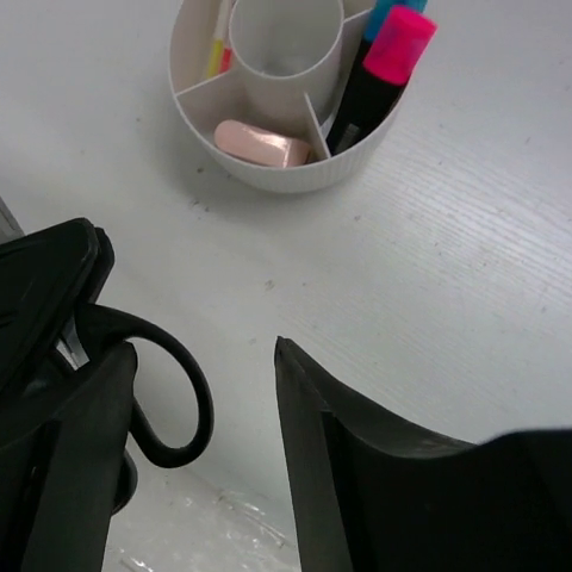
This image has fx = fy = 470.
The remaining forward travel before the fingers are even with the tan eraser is 18.7 centimeters.
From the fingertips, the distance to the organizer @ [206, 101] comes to 20.5 centimeters.
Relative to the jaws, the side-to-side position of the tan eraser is 2.6 centimeters to the right.
